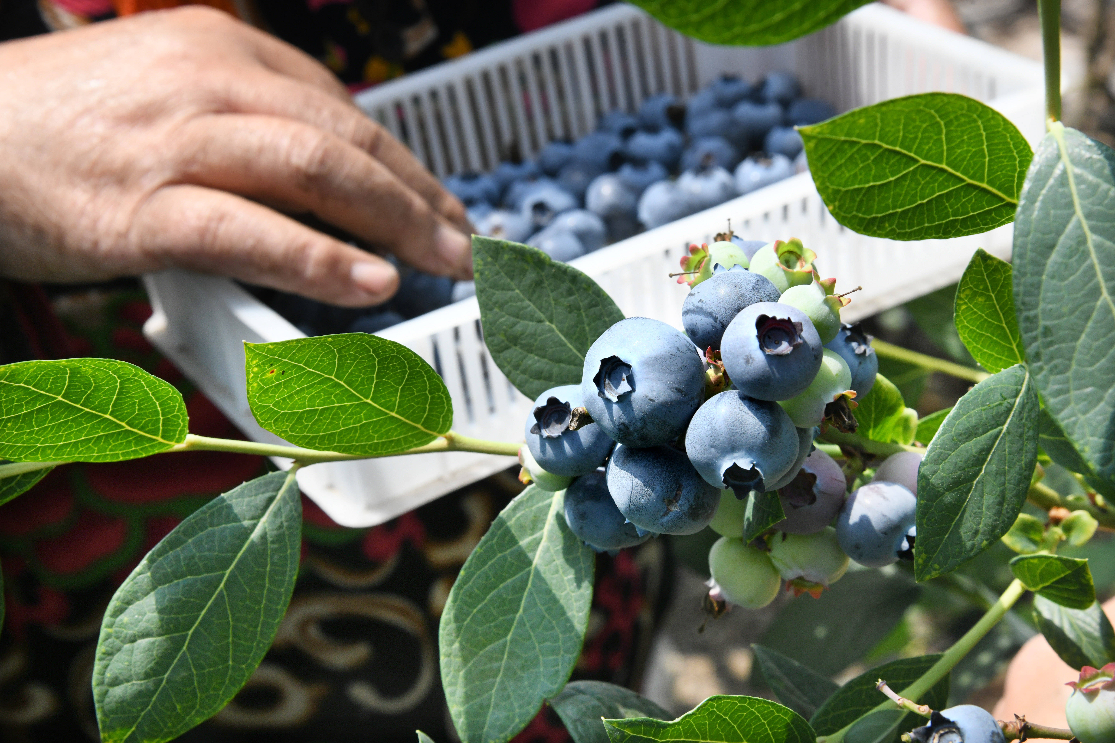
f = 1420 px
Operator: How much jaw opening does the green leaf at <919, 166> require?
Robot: 2 centimeters
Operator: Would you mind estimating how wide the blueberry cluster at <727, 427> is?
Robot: 5 centimeters
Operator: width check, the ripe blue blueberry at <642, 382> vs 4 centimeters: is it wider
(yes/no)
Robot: No
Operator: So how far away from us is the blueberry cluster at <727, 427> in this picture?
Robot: 19 centimeters
